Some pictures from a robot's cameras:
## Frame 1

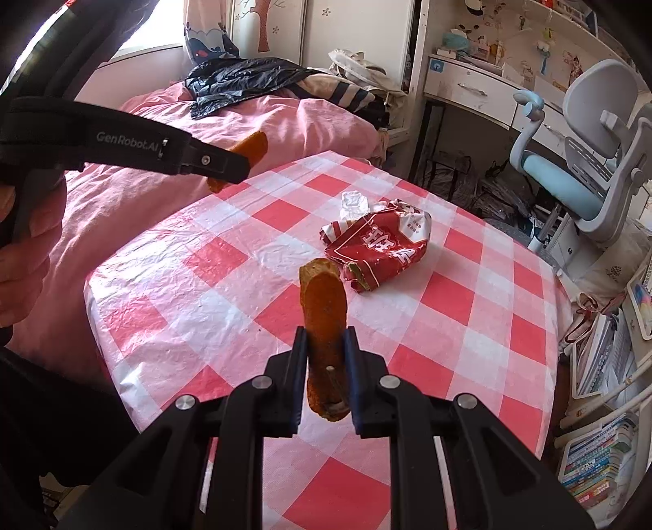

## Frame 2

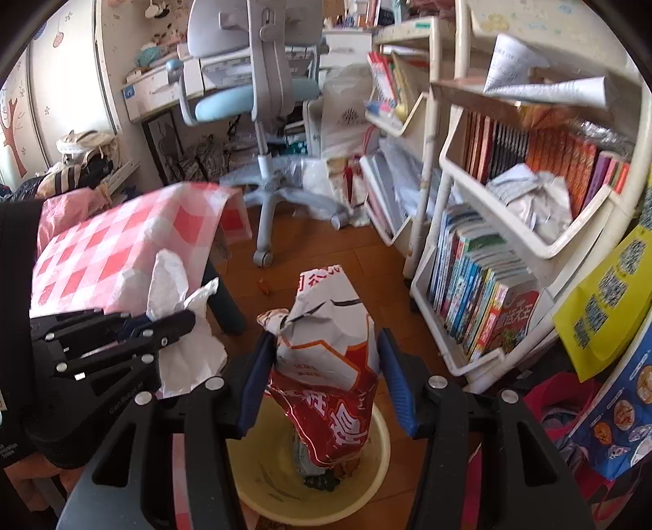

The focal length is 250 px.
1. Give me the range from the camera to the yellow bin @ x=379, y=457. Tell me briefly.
Maybe 24 cm.
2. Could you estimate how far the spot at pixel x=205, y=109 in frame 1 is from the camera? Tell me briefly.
51 cm from the camera.
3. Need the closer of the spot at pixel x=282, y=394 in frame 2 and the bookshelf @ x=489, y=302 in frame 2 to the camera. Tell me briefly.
That's the spot at pixel x=282, y=394 in frame 2.
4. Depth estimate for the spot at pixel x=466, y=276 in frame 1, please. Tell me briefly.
It's about 27 cm away.
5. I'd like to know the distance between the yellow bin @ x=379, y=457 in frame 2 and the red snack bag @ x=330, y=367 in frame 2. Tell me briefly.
24 cm or so.
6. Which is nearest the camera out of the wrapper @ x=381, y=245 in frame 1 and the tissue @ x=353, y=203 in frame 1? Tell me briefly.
Closer: the wrapper
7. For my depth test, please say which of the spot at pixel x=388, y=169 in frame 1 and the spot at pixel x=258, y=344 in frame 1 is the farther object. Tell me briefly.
That's the spot at pixel x=388, y=169 in frame 1.
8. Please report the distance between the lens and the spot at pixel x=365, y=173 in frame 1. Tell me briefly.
About 42 cm.
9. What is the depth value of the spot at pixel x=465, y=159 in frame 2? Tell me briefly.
It's about 35 cm away.
